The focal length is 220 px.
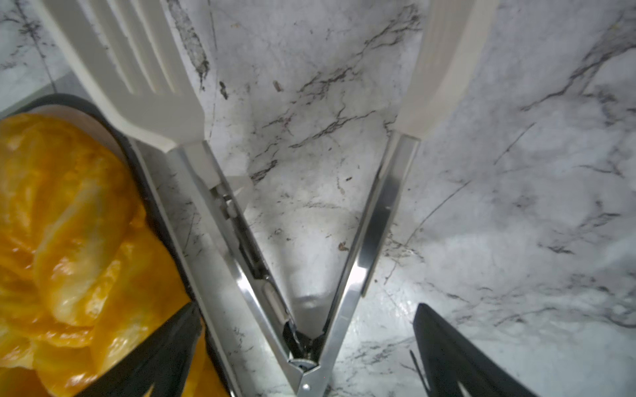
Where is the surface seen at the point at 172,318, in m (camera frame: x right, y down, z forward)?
(-0.049, 0.043, 0.080)

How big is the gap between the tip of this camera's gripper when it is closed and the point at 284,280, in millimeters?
42

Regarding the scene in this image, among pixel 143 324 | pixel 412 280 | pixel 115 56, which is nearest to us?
pixel 115 56

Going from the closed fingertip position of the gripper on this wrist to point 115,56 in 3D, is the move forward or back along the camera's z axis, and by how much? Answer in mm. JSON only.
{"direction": "back", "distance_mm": 19}

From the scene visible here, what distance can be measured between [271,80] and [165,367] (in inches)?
4.69

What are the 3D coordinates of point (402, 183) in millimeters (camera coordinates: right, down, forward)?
(34, -2, 80)

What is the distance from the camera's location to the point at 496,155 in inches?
4.28

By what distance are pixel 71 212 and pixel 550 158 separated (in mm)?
216

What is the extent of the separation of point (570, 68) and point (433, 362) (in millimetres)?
133

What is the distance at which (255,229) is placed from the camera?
5.21 inches

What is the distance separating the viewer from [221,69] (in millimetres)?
121

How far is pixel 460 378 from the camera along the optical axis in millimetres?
72

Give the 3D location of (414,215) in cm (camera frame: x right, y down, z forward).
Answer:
(5.7, 1.3, 11.9)

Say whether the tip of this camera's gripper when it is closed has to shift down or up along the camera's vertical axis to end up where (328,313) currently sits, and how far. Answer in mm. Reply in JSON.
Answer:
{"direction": "down", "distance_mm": 19}

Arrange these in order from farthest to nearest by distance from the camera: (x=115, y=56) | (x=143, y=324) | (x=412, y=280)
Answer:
1. (x=412, y=280)
2. (x=143, y=324)
3. (x=115, y=56)

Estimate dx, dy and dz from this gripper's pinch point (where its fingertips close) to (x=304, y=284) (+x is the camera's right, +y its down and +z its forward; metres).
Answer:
(-0.001, 0.002, 0.039)

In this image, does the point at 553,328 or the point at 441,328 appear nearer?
the point at 441,328

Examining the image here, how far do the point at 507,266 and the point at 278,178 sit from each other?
0.424ft

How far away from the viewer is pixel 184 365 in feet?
0.261

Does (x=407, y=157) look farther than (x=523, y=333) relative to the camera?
No

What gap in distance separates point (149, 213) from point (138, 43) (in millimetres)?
78

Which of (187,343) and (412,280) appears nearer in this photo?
(187,343)

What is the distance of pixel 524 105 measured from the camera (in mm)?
104

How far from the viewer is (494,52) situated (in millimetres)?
103

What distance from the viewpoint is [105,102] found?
0.071m

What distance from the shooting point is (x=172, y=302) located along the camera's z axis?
4.47 inches
